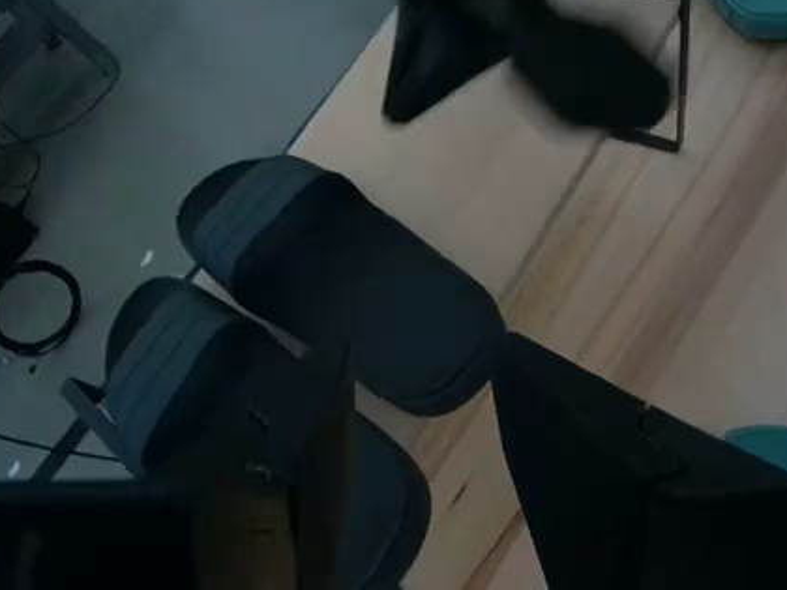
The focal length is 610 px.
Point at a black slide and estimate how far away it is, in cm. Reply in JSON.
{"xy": [317, 261], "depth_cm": 33.0}
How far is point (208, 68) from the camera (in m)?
2.269
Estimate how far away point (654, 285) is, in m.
0.436
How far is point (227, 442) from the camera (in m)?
0.066
